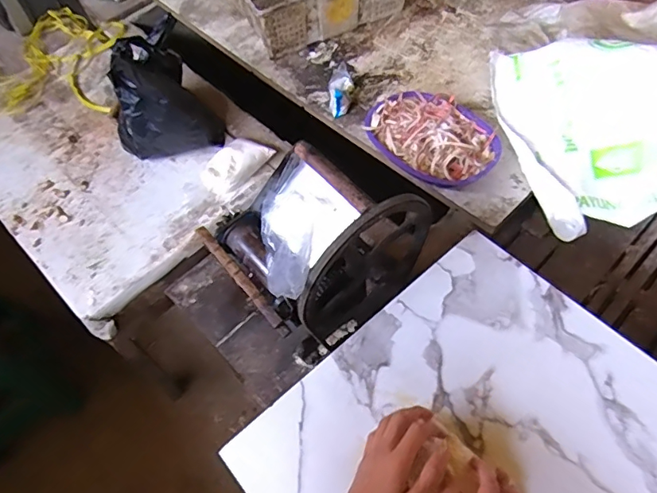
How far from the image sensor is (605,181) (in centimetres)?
100.5

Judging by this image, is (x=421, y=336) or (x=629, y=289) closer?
(x=421, y=336)

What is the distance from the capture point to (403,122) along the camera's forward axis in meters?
1.104

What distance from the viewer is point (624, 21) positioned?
1.276 meters

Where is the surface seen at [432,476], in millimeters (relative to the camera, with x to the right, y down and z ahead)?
(104, 230, 495)

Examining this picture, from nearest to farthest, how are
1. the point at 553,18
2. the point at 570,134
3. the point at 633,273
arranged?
the point at 570,134, the point at 633,273, the point at 553,18

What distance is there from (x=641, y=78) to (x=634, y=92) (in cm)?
2.8

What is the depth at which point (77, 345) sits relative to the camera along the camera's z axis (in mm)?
1527

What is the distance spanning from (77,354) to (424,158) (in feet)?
3.935

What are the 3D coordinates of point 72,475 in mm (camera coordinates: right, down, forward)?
(-738, 662, 1432)

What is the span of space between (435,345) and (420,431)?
0.184m

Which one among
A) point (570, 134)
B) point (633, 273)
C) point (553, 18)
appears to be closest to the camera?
point (570, 134)

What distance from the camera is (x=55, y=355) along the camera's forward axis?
1.496 m

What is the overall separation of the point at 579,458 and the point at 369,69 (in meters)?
1.066

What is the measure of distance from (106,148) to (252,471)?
38.93 inches

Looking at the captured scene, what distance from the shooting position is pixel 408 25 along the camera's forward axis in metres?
1.437

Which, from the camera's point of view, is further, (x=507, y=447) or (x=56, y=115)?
(x=56, y=115)

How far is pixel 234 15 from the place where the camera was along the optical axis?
4.976 feet

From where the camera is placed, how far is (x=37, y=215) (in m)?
1.166

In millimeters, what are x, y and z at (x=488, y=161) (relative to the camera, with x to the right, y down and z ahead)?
(346, -185, 1073)

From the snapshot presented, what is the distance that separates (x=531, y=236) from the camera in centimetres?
121.2

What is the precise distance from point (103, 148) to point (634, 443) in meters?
1.277

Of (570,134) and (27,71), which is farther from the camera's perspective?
(27,71)
